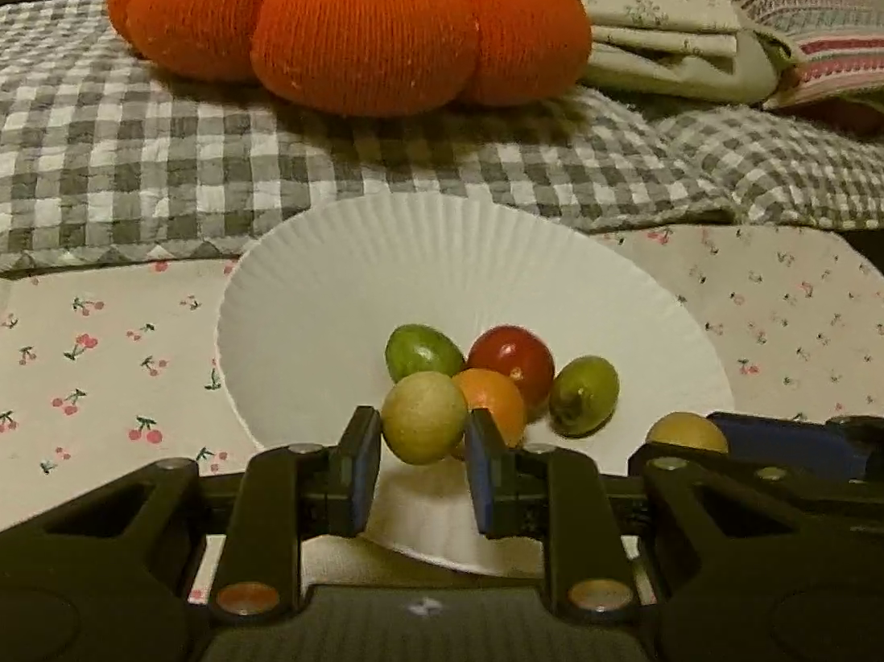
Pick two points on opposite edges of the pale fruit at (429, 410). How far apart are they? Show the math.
True size: about 2.4 cm
Edge pixels: (391, 449), (456, 384)
Size in pixels = sqrt((456 - 391)^2 + (449 - 384)^2) = 92 px
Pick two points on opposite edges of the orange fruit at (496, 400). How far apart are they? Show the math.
True size: about 3.0 cm
Edge pixels: (464, 370), (524, 426)
Size in pixels = sqrt((524 - 464)^2 + (426 - 370)^2) = 82 px
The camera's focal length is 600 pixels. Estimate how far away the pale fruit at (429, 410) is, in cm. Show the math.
Depth = focal length * true size / size in pixels = 600 * 2.4 / 92 = 15.7 cm
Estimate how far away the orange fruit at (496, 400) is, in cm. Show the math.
Depth = focal length * true size / size in pixels = 600 * 3.0 / 82 = 22.0 cm
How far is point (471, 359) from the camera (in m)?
0.235
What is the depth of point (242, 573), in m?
0.065
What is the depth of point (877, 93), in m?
0.541
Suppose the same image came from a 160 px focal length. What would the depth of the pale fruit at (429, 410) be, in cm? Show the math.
Depth = focal length * true size / size in pixels = 160 * 2.4 / 92 = 4.2 cm
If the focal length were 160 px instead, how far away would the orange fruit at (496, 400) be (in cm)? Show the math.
Depth = focal length * true size / size in pixels = 160 * 3.0 / 82 = 5.9 cm
